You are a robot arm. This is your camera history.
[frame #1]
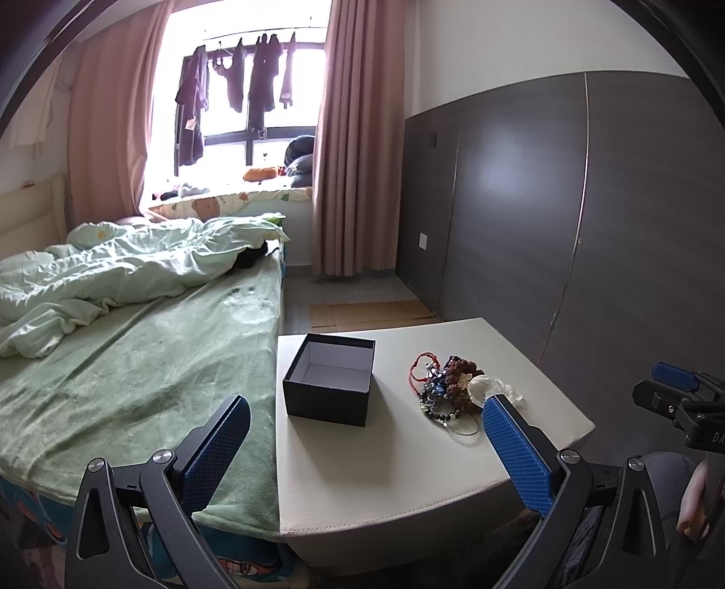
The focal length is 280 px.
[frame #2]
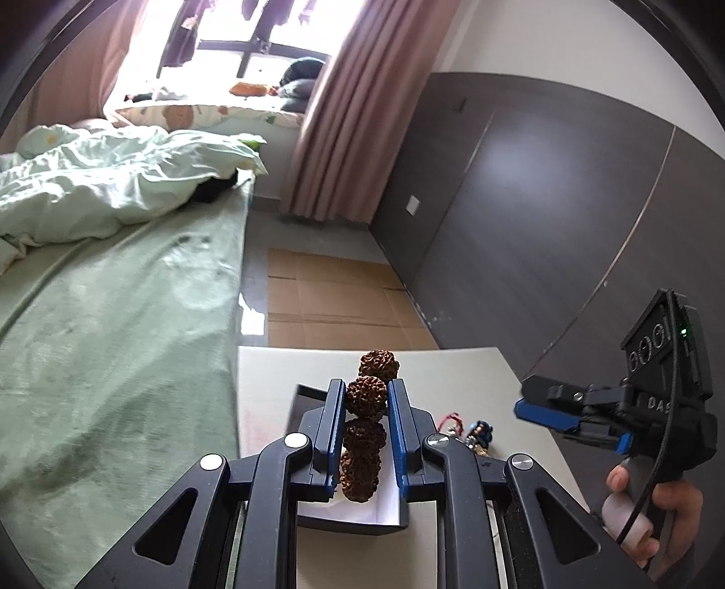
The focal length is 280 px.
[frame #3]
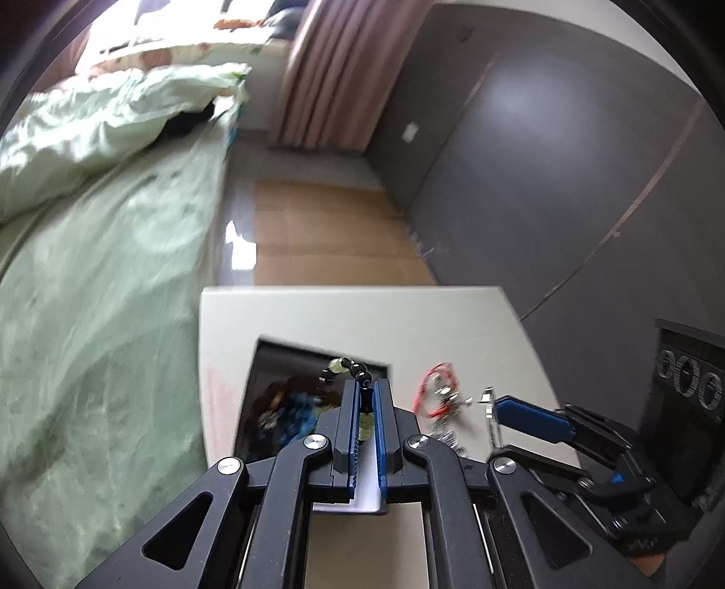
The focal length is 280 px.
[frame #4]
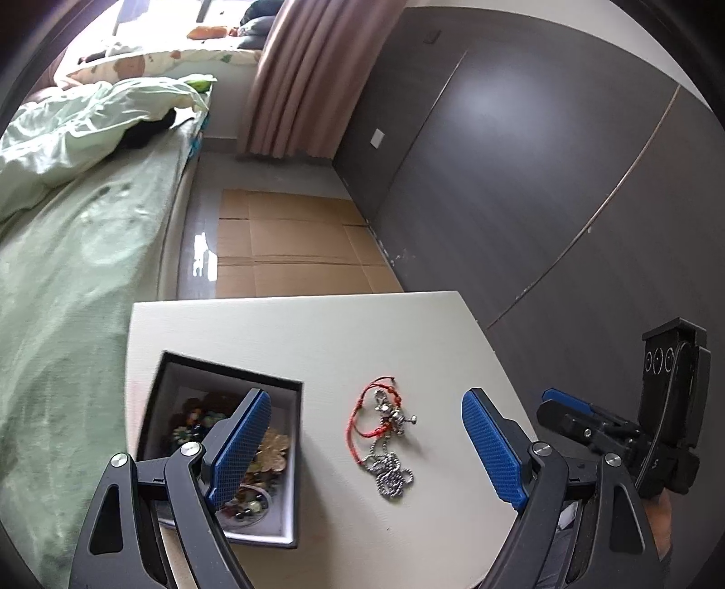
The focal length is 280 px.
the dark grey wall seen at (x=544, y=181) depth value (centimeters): 55
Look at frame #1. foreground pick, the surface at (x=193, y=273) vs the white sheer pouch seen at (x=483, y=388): white sheer pouch seen at (x=483, y=388)
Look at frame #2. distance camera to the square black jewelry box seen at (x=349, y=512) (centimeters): 20
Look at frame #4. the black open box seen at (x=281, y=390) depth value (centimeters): 19
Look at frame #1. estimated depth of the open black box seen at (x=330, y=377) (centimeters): 41
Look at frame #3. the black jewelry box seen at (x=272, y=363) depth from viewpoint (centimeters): 21
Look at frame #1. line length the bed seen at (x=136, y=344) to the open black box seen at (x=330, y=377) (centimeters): 42
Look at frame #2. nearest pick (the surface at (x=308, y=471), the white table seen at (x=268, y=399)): surface at (x=308, y=471)
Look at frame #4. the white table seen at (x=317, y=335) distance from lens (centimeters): 28
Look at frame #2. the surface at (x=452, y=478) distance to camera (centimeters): 6
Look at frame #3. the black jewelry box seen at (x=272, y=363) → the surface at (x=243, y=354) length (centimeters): 4
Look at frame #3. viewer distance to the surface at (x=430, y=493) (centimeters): 6
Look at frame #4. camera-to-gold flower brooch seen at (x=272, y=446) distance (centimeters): 17
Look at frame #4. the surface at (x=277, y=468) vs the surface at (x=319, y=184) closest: surface at (x=277, y=468)
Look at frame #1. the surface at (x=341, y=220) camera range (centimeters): 172
